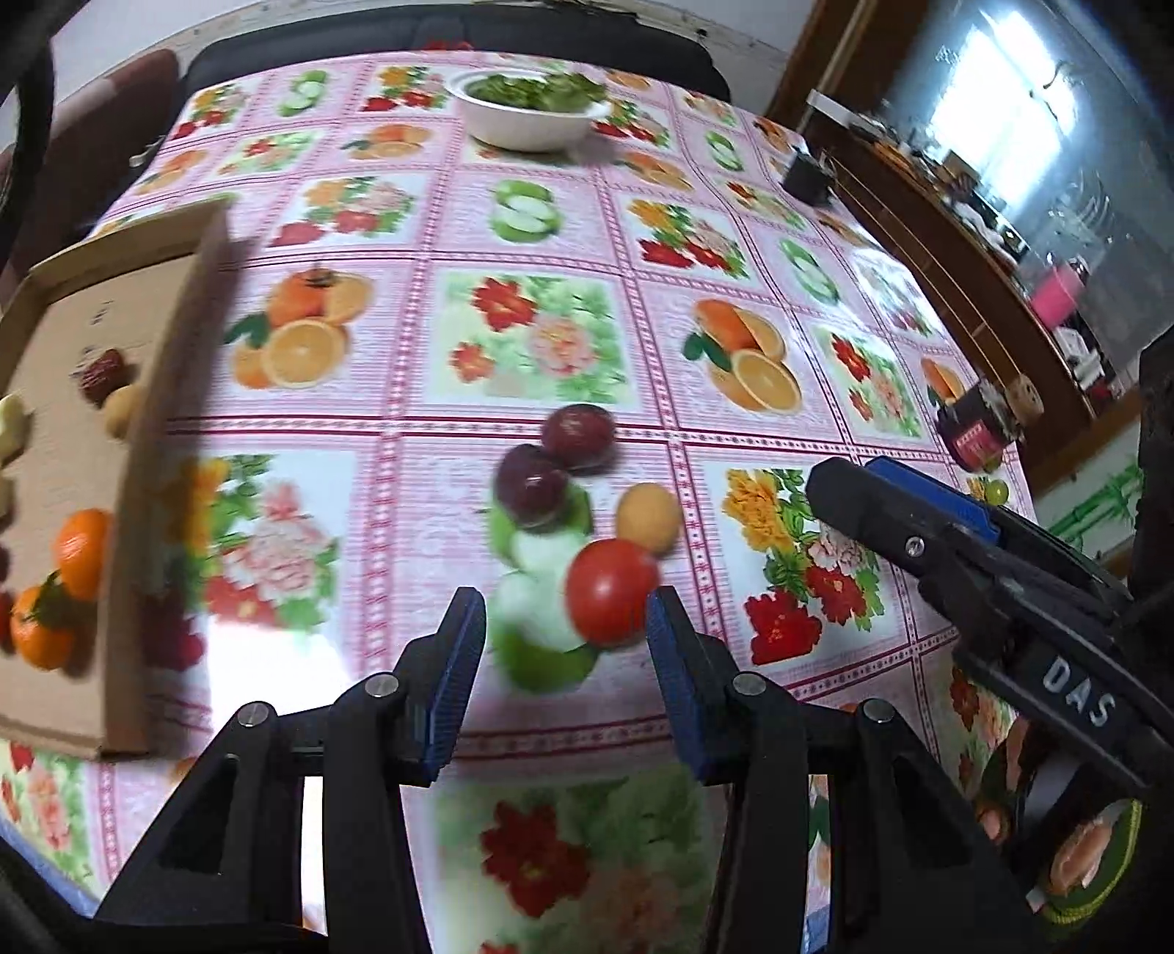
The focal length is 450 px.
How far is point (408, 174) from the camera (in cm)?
27.1
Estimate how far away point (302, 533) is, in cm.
14.8
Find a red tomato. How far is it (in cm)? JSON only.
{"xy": [609, 592], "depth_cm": 13.6}
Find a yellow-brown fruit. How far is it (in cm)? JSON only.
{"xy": [646, 517], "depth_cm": 15.8}
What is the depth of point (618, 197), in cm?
30.6
